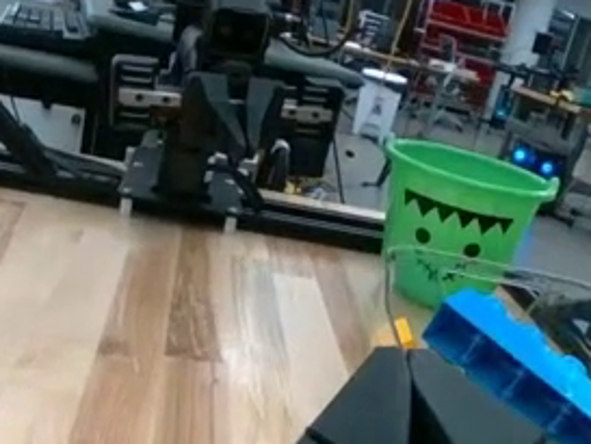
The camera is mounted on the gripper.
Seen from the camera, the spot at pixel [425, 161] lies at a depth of 0.71 metres.
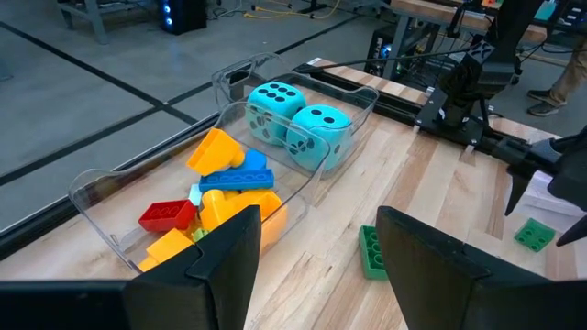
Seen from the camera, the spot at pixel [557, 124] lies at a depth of 2.51 metres.
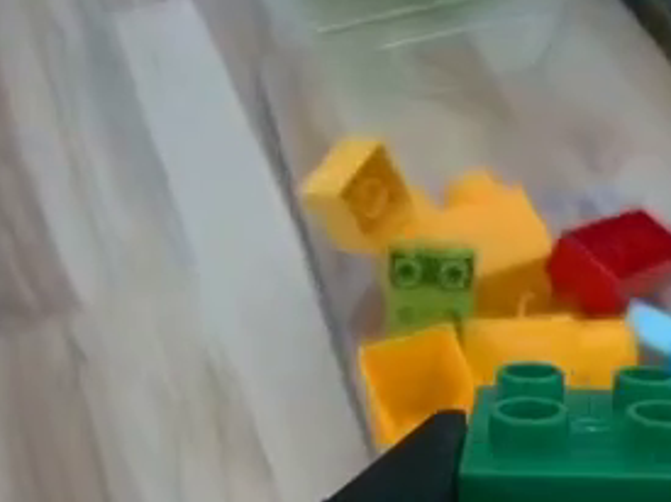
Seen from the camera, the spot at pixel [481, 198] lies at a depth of 0.33 metres.
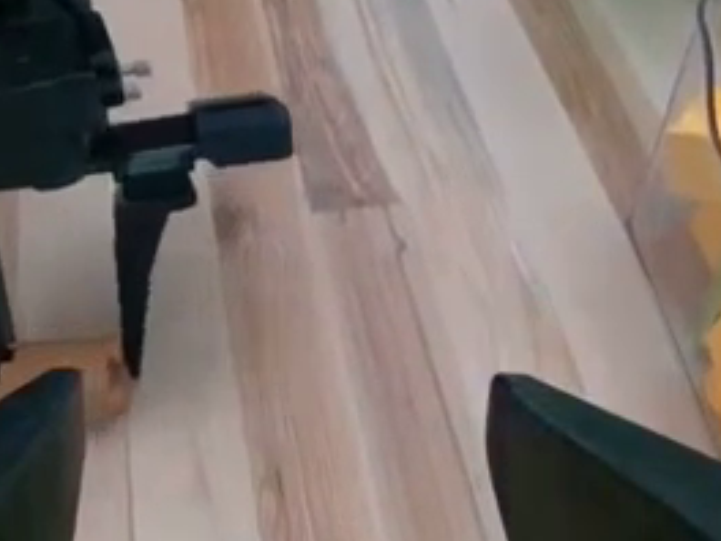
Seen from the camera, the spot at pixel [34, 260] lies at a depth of 0.37 metres.
